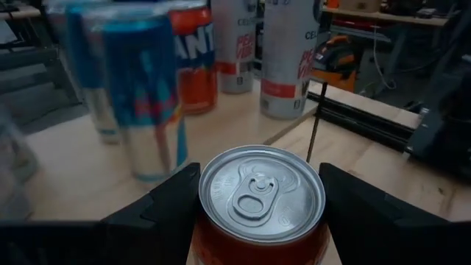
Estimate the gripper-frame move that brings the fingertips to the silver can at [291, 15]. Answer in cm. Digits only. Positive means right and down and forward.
3.9, -8.4, 14.5

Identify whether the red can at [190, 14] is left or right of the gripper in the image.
left

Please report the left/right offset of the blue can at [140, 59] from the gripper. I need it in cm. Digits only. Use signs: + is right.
-6.8

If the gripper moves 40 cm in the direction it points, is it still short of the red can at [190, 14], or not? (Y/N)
N

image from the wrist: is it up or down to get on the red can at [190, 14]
up

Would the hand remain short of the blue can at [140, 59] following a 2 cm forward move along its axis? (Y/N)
Y

